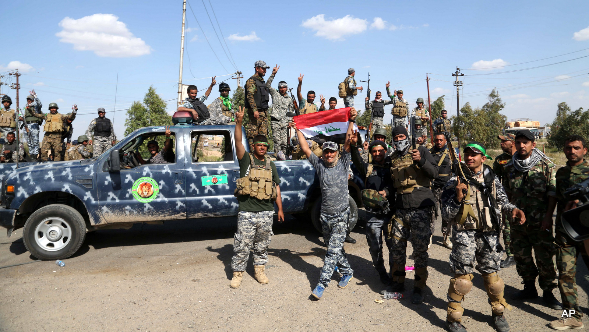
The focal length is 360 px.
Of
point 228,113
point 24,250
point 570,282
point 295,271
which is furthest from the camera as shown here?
point 228,113

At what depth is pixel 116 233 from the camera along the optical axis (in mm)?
7230

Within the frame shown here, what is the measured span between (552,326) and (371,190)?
7.23ft

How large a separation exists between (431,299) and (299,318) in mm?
1596

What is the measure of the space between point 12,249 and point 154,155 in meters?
2.85

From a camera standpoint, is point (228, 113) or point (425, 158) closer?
point (425, 158)

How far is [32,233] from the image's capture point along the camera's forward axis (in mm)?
5500

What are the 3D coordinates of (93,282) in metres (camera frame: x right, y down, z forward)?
(-2.66, 1.54, 4.80)

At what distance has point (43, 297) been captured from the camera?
4.36m

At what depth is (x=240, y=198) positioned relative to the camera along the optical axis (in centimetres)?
466

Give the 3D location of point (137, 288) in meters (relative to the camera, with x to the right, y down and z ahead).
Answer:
(-1.97, 1.55, 4.57)

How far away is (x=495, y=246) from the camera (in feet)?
11.2

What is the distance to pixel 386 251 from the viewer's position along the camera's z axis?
599 cm

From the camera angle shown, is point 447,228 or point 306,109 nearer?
point 447,228

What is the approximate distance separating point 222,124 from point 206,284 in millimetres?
2671

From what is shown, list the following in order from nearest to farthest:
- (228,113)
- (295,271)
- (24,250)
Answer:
(295,271), (24,250), (228,113)

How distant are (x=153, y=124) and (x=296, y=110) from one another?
12957 mm

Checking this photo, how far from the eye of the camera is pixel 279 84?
9867 mm

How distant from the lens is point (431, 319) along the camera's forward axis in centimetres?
376

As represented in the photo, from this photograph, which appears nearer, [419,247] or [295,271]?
[419,247]

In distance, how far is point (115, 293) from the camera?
14.6 ft

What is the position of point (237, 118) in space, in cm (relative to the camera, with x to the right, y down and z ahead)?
(-67, -56, 433)

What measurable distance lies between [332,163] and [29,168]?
15.9 feet
